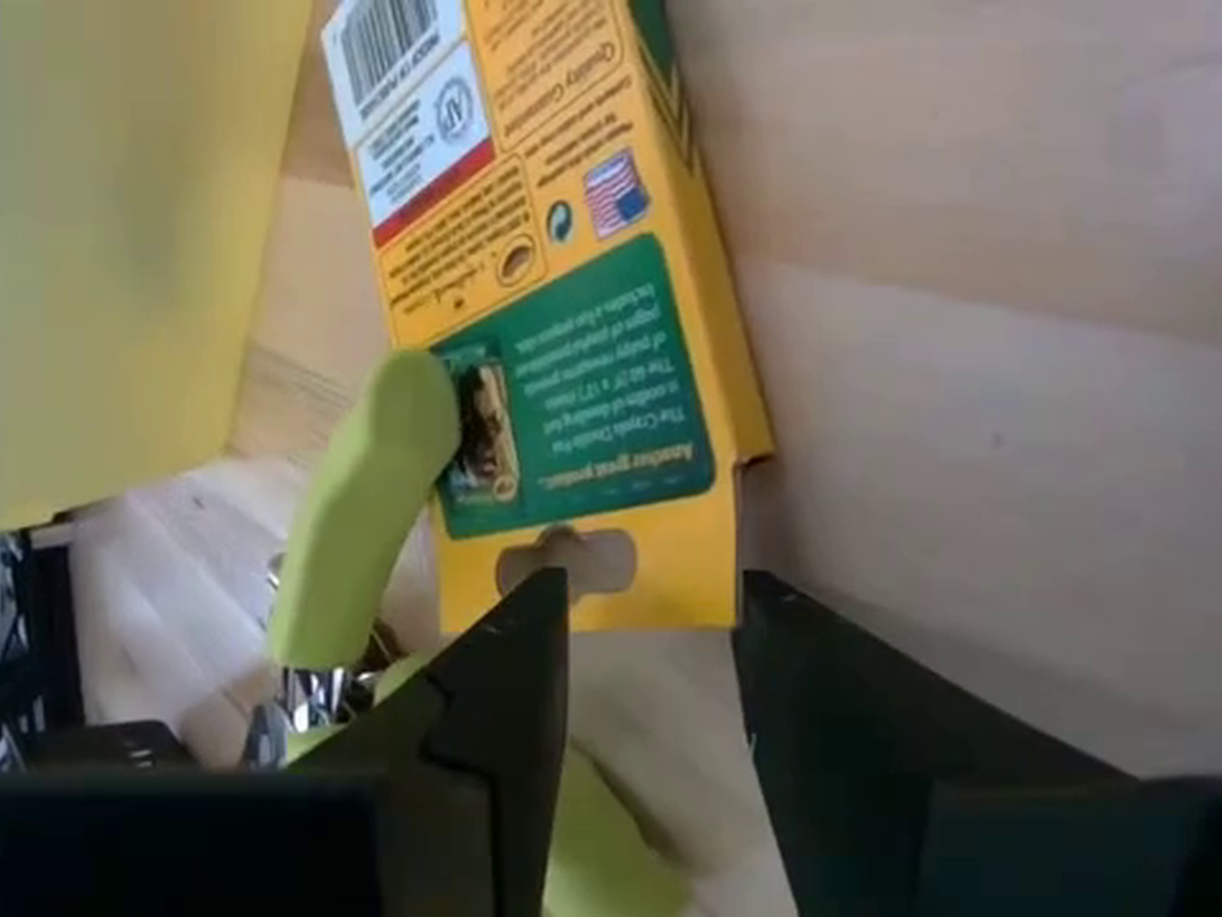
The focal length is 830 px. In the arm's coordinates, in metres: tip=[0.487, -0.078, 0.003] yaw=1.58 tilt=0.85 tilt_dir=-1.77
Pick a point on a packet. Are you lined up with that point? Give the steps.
Packet: pixel (551, 332)
Spot straight below the gripper: (665, 598)
Gap right in the picture ≈ -0.023 m
Gap up in the picture ≈ 0.034 m
Picture right, in the arm's axes = (cos(yaw), sin(yaw)) = (cos(1.58), sin(1.58)) = (-0.009, 1.000)
Picture up, in the arm's axes = (-sin(yaw), cos(yaw)) = (-1.000, -0.009)
Move = gap right × picture right + gap up × picture up = -0.023 × (-0.009, 1.000) + 0.034 × (-1.000, -0.009) = (-0.034, -0.023) m
New position = tip + move = (0.487, -0.078) + (-0.034, -0.023) = (0.453, -0.101) m
Distance to move = √((-0.034)² + (-0.023)²) = 0.041 m
Lined up (within 0.02 m)? 0.041 ≥ 0.02, so no
